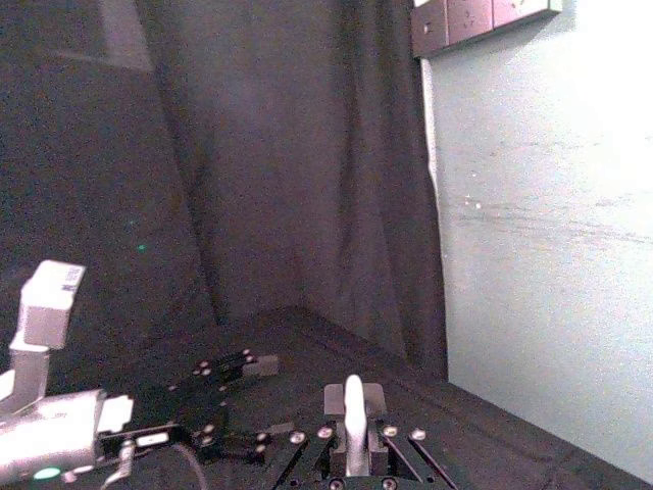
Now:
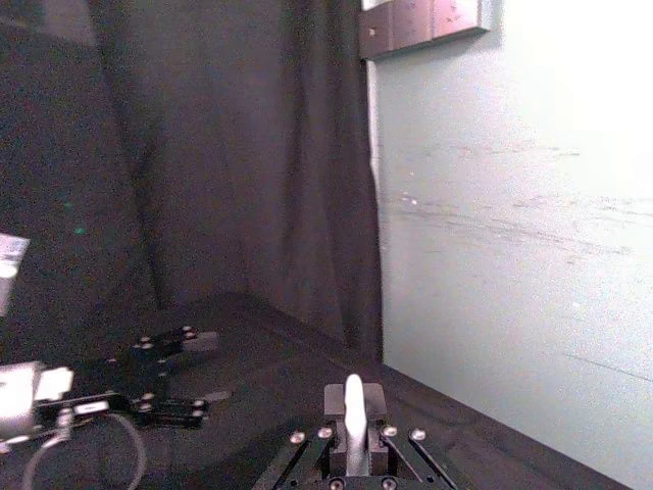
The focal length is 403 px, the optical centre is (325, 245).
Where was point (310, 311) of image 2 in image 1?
[369, 323]
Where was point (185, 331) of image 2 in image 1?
[244, 355]
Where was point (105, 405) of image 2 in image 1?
[166, 437]
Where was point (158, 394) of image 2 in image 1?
[220, 426]
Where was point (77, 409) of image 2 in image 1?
[138, 441]
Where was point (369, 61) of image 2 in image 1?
[423, 60]
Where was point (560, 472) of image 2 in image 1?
out of view
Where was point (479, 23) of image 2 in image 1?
[547, 6]
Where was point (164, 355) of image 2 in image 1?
[225, 381]
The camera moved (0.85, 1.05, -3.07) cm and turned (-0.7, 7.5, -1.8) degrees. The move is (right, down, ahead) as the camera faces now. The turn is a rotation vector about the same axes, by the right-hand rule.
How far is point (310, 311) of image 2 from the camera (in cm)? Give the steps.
Match in image 1: (369, 323)
Lens distortion: small
With the camera's turn undone = (369, 323) rotated by (0.7, -7.5, 1.8) degrees = (314, 318)
Parallax in y = 318 - 311 = 7 px, too small to triangulate
Estimated depth ≈ 94.4 cm
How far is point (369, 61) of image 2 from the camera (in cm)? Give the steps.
Match in image 1: (423, 60)
Lens distortion: small
With the camera's turn undone = (423, 60) rotated by (0.7, -7.5, 1.8) degrees = (375, 61)
Parallax in x = 375 - 369 = 6 px, too small to triangulate
Estimated depth ≈ 82.9 cm
